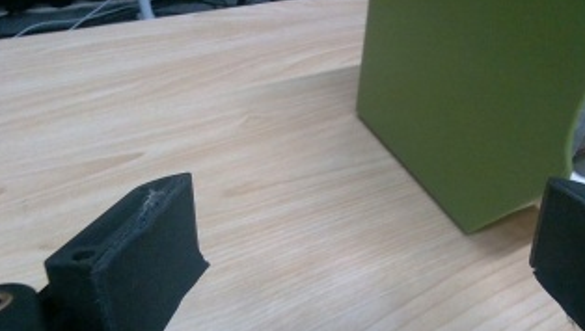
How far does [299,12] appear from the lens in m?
0.412

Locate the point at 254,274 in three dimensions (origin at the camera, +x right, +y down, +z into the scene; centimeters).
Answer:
(-1.7, 5.1, 18.9)

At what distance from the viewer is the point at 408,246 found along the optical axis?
0.199 m

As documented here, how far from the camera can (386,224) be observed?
210mm

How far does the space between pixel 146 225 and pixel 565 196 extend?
0.254 ft

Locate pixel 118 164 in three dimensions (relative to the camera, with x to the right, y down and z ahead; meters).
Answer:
(-0.101, 0.000, 0.246)

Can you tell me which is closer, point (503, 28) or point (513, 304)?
point (503, 28)

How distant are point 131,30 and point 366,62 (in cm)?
23.2

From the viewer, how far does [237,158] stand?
0.816 feet

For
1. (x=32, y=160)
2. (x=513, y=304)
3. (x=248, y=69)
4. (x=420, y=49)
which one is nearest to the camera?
(x=513, y=304)

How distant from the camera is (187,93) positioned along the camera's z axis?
0.989 ft

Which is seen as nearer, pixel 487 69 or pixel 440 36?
pixel 487 69

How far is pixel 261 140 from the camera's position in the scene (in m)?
0.262

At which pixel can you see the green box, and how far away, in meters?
(483, 73), 0.164 meters

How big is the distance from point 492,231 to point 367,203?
2.67 inches

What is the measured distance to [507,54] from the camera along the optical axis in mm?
150

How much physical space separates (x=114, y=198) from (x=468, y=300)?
0.616 feet

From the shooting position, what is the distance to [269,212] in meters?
0.216
